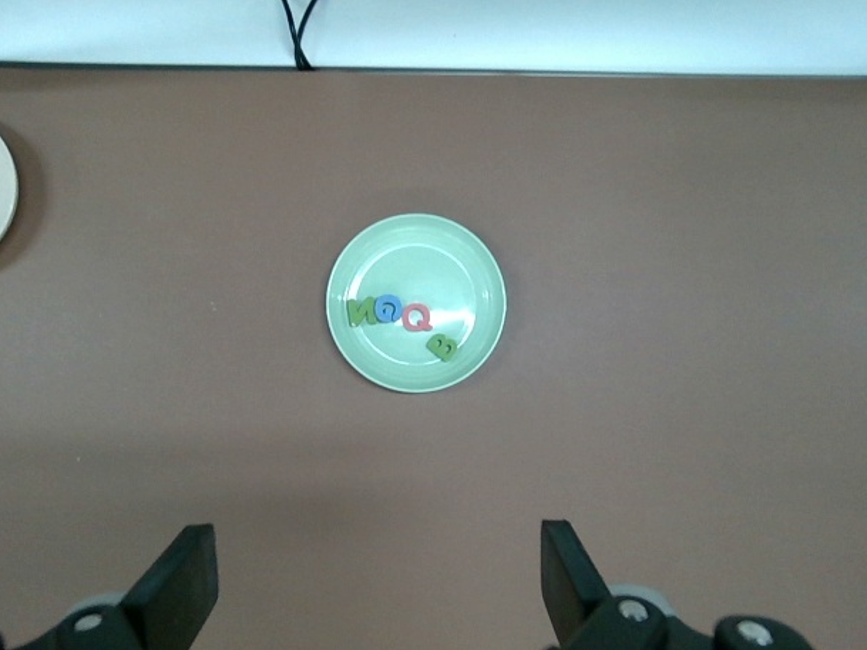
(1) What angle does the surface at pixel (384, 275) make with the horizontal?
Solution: 2 deg
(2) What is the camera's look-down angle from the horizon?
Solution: 84 deg
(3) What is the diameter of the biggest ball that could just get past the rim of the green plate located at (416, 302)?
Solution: 19 cm
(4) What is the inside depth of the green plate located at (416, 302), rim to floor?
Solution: 2 cm
